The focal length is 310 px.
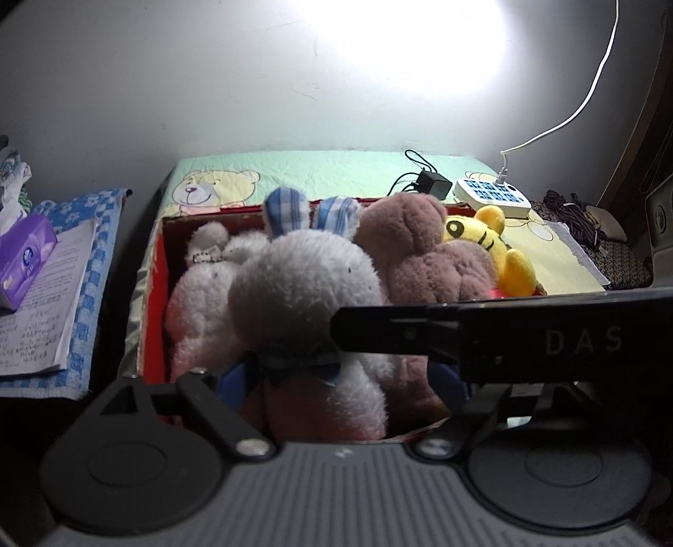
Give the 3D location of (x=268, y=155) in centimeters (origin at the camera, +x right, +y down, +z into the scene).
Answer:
(-15.9, -24.8, 58.4)

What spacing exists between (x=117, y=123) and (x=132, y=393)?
623 mm

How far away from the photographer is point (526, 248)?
502 millimetres

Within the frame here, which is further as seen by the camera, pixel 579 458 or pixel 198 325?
pixel 198 325

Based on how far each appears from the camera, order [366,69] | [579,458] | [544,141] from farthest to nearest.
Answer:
[544,141] → [366,69] → [579,458]

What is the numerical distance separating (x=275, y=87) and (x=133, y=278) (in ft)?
1.808

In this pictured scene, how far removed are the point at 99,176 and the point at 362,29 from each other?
61.9cm

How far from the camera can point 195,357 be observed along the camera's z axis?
0.529 feet

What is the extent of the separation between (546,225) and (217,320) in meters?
0.679

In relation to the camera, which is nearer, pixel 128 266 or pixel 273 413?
pixel 273 413

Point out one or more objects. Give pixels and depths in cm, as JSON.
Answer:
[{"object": "green bear cloth", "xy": [328, 173], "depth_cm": 56.4}]

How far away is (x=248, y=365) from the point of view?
0.430 feet

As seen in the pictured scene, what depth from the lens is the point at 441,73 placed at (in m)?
0.573

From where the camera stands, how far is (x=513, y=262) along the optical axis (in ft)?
0.725

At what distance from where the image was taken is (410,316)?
9.5cm

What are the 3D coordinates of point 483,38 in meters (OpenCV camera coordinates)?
(0.317, -0.559, 0.515)

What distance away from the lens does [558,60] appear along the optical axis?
57.6 centimetres

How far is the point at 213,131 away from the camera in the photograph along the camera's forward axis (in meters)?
0.532
